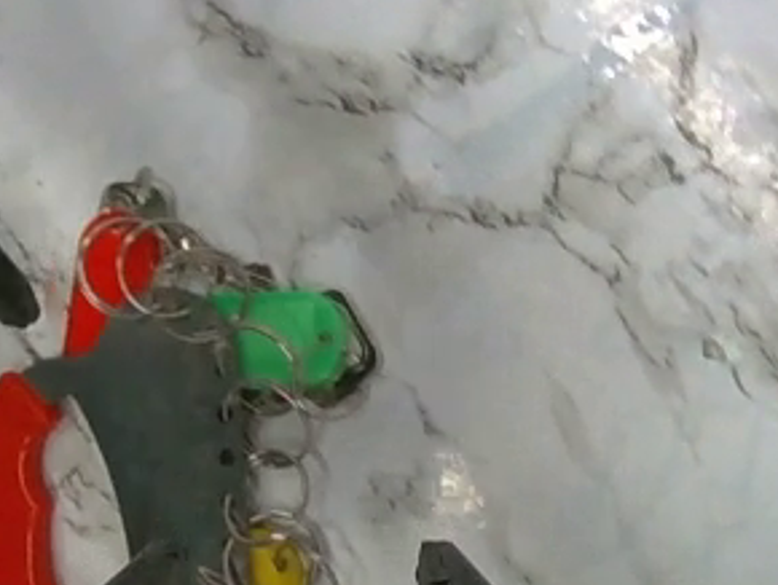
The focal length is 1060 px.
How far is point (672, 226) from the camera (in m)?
0.21
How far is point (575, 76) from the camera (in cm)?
21.6
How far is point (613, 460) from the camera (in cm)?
21.4
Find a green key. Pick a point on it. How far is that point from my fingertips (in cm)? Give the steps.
Where the fingertips would meet: pixel (299, 566), depth ≈ 14.9 cm
Green key: pixel (309, 320), depth ≈ 23.5 cm
Forward = object depth − fingertip depth = 23.5 − 14.9 = 8.6 cm
Right of the fingertips ≈ -0.1 cm
Down from the fingertips ≈ -4.3 cm
Total distance = √(forward² + right² + down²) = √(8.6² + (-0.1)² + (-4.3)²) = 9.6 cm
